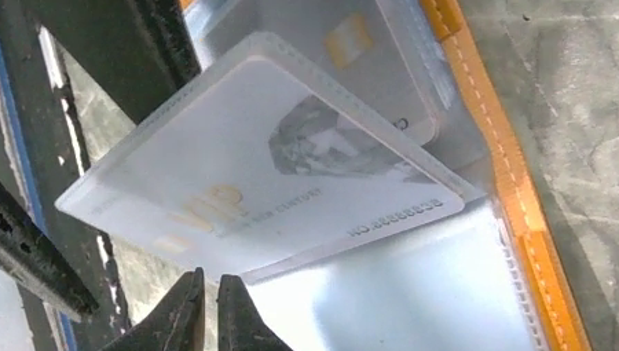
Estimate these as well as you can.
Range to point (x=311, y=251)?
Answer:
15.0 centimetres
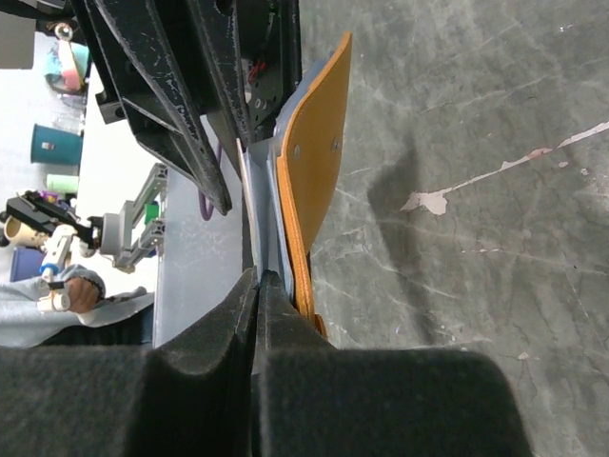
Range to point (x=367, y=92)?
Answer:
29.2 centimetres
